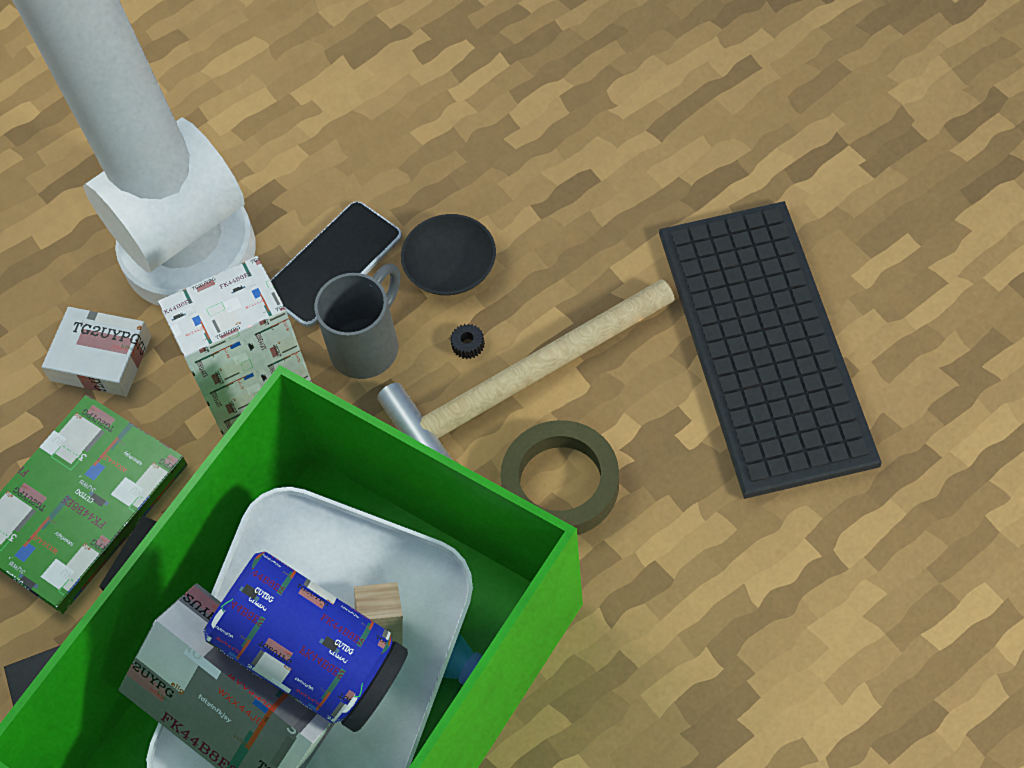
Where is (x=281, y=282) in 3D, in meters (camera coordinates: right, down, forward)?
(-0.231, -0.102, 1.655)

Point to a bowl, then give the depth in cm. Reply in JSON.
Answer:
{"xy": [448, 254], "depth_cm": 166.3}

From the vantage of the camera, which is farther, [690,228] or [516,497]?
[690,228]

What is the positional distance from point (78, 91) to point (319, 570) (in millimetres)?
464

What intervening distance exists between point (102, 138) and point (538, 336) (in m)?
0.451

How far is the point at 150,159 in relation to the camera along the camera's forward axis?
1506 millimetres

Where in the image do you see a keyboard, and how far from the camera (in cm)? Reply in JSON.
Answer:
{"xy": [768, 351], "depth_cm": 157.0}

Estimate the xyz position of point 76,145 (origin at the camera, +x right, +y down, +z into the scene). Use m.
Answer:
(-0.466, -0.255, 1.766)

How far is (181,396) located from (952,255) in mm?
770

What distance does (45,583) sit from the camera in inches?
59.17

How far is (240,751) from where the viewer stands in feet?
4.319

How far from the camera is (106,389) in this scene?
5.282 ft

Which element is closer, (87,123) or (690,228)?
(87,123)

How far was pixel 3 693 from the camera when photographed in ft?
4.841

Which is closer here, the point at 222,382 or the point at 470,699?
the point at 470,699

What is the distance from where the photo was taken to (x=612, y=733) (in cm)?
142.1

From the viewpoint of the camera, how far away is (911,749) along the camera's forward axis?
1397mm

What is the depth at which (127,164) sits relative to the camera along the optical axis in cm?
150.3

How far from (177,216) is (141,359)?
0.529 ft
